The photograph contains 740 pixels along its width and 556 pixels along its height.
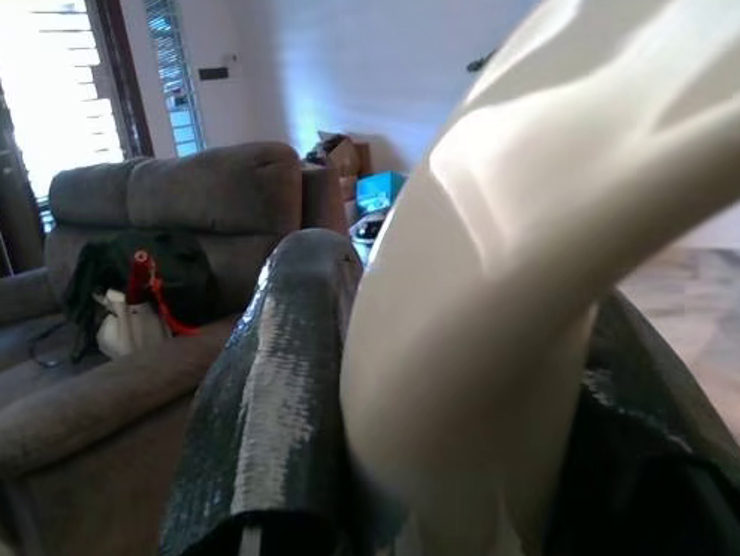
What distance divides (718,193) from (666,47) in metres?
0.02

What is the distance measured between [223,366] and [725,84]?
0.07m

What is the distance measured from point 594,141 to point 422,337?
0.098 feet

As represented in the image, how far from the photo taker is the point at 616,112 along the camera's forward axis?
6.3cm

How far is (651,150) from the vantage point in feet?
0.20

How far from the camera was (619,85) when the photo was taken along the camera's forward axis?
6.3 centimetres

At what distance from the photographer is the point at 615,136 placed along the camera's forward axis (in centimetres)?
6.3

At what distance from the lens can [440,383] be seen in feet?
0.25

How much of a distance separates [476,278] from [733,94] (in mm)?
31

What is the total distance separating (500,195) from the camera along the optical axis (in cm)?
6.9

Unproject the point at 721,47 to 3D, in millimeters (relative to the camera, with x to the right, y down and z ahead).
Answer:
(34, -23, 59)

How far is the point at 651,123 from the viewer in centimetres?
6.2

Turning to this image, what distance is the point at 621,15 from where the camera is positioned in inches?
2.56

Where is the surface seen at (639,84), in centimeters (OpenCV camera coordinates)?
(2.8, -2.0, 6.2)

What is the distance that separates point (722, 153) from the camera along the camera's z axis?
6.1 cm

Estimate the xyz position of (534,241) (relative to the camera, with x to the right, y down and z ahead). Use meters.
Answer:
(0.018, -0.004, 0.066)
